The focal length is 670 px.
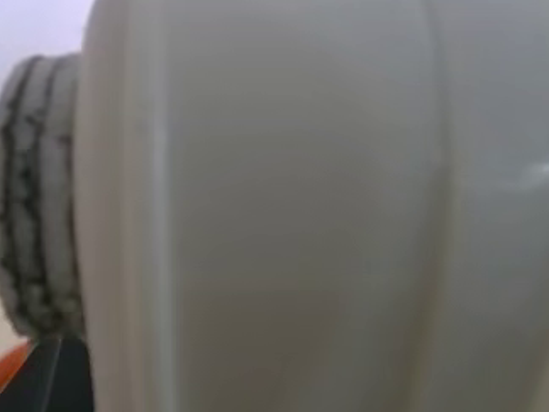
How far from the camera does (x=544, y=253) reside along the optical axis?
63 millimetres

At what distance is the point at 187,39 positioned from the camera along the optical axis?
5.9 centimetres

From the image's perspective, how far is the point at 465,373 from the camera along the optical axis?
6.3cm

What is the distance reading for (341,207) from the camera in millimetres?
59

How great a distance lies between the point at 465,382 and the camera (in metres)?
0.06

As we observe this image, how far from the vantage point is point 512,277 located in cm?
6.2

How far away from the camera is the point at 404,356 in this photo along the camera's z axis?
6.2cm
